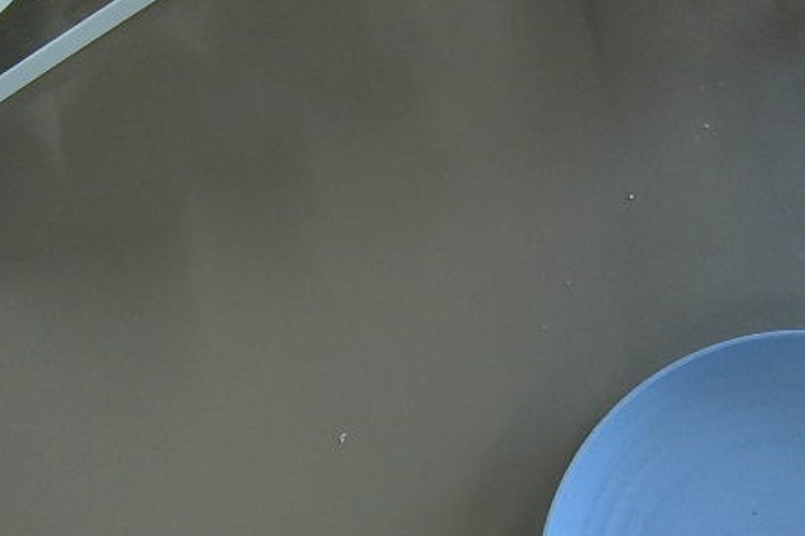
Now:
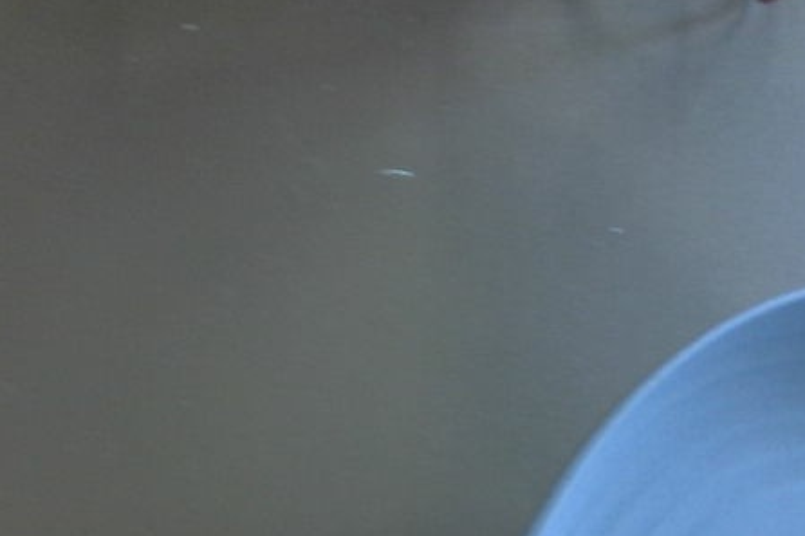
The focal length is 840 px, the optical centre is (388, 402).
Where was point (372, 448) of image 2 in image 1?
out of view
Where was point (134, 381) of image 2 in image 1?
out of view
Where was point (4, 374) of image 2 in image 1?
[798, 246]
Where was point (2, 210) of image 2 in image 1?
[774, 160]
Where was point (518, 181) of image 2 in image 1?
out of view
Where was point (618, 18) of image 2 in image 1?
out of view
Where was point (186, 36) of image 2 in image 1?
out of view
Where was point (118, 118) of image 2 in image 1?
out of view
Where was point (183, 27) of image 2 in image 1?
out of view
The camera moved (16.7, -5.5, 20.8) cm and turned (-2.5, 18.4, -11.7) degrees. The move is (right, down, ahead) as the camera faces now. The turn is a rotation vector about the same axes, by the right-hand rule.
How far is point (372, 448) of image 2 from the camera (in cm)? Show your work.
Same point in image 1: out of view, so can't triangulate
Depth by eye ≈ 24.3 cm
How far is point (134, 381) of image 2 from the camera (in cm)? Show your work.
Same point in image 1: out of view, so can't triangulate
Depth by eye ≈ 22.3 cm
